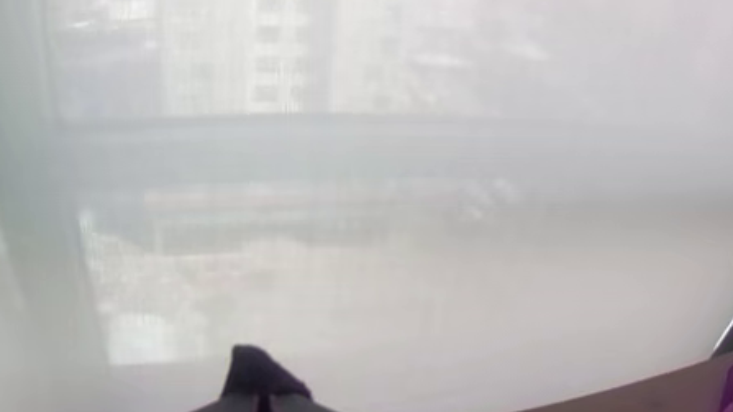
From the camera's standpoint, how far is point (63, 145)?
1.647 ft

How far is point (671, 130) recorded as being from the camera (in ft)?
2.415

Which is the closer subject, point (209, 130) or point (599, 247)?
point (209, 130)

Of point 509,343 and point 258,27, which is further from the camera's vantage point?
point 509,343

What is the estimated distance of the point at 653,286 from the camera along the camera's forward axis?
2.980 ft

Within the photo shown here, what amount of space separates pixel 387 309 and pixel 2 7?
588 mm

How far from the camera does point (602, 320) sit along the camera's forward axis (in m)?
0.916

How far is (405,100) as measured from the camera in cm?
60.1

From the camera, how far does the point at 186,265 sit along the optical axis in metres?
0.625

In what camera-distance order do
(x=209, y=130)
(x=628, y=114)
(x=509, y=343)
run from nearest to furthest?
(x=209, y=130) → (x=628, y=114) → (x=509, y=343)

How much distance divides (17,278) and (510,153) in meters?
0.607

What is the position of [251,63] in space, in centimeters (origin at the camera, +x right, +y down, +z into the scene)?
(-10.7, -14.0, 52.9)

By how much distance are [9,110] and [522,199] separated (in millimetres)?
607

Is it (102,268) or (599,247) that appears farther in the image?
(599,247)

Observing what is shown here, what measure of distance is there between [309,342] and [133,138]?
369mm

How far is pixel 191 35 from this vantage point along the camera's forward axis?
0.494m

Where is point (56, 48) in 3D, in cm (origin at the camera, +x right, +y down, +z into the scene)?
(-27.8, -15.3, 45.1)

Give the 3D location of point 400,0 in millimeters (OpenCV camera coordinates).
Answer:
(40, -204, 539)

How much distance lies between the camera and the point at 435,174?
2.174 feet

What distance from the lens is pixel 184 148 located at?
1.807ft

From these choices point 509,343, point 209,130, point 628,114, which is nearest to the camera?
point 209,130

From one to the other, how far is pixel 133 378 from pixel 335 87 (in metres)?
0.467

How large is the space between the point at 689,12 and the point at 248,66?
580 mm
